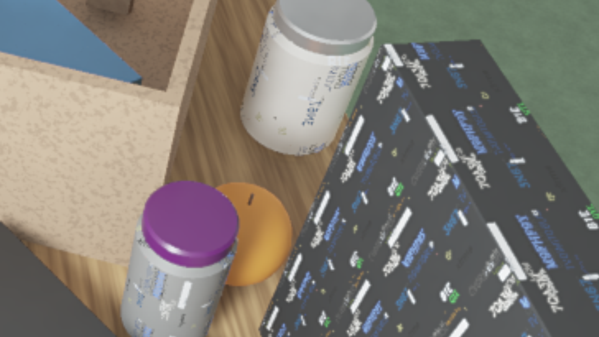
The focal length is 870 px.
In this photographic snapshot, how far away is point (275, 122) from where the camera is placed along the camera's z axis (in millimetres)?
712

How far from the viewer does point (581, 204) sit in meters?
0.388

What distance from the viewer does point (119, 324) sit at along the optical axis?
59.0 centimetres

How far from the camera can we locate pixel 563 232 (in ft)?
1.229

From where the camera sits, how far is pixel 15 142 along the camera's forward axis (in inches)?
21.20

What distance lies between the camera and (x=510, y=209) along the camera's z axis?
37.6 centimetres

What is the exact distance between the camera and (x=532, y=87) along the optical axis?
240.6 centimetres
